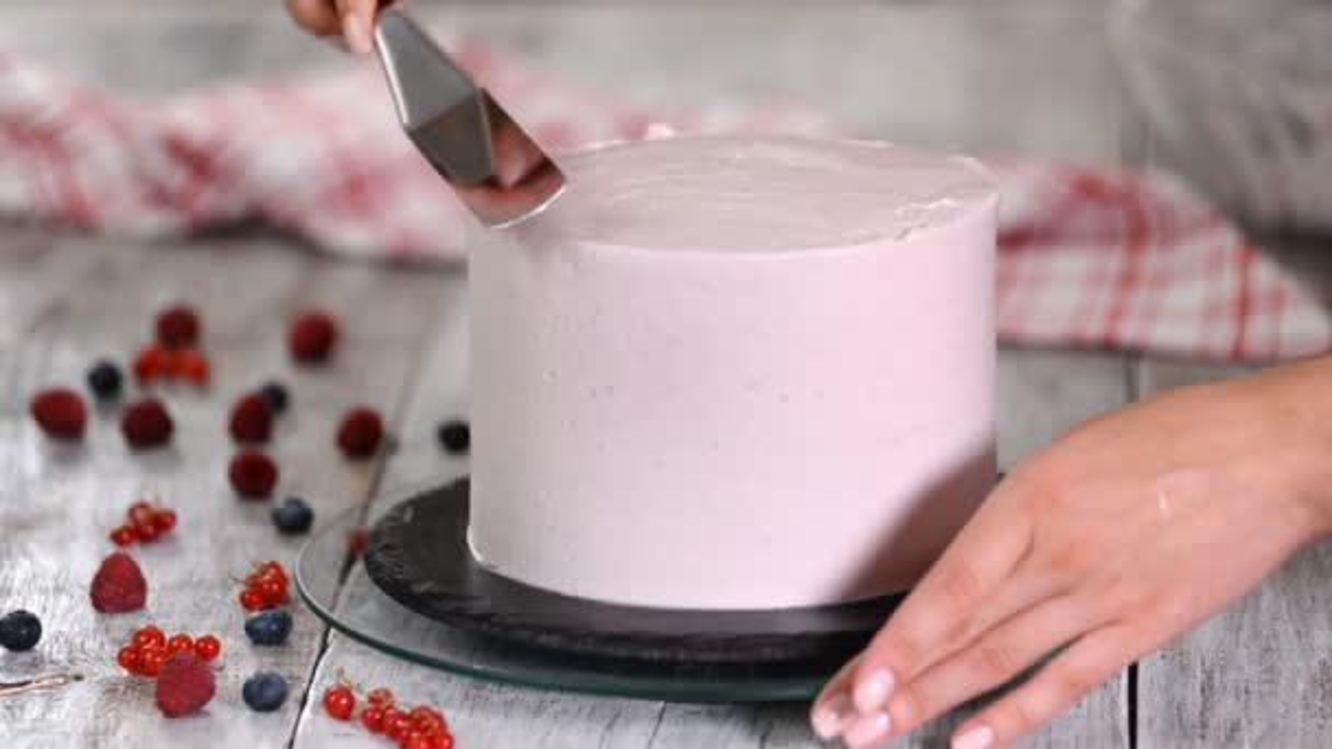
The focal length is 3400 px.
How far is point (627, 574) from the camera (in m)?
1.155
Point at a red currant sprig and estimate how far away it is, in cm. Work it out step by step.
Pixel: (161, 651)
Edge pixels: (117, 655), (220, 642)
Size in pixels = sqrt((220 - 117)^2 + (655 - 642)^2) = 104 px
Actual size: about 3.6 cm
Distance = focal length * actual size / size in pixels = 3400 * 3.6 / 104 = 117.7 cm
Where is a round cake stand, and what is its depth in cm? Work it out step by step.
Pixel: (515, 655)
Edge pixels: (296, 581), (813, 695)
Size in pixels = sqrt((813 - 296)^2 + (695 - 581)^2) = 529 px
Actual size: about 17.8 cm
Distance = focal length * actual size / size in pixels = 3400 * 17.8 / 529 = 114.4 cm
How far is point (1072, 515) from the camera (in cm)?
107.7
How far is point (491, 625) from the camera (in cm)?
113.7
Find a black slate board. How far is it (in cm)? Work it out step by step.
Pixel: (590, 625)
Edge pixels: (366, 559), (862, 647)
Size in pixels = sqrt((862 - 366)^2 + (647 - 559)^2) = 504 px
Actual size: about 16.9 cm
Distance = focal length * actual size / size in pixels = 3400 * 16.9 / 504 = 114.0 cm
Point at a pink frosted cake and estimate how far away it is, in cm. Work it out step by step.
Pixel: (737, 375)
Edge pixels: (474, 471), (991, 279)
Size in pixels = sqrt((991 - 474)^2 + (471 - 279)^2) = 552 px
Actual size: about 18.6 cm
Distance = focal length * actual size / size in pixels = 3400 * 18.6 / 552 = 114.6 cm
